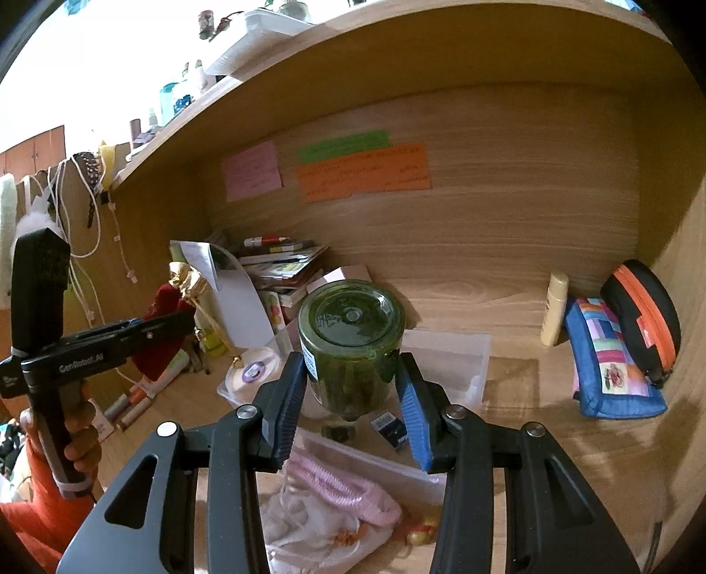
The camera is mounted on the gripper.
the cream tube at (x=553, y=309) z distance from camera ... 27.5 centimeters
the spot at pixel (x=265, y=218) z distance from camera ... 46.7 centimeters
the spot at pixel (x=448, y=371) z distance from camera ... 29.5 centimeters
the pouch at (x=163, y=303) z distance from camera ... 17.5 centimeters
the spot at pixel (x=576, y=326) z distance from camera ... 24.2 centimeters
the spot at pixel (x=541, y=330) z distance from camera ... 31.8 centimeters
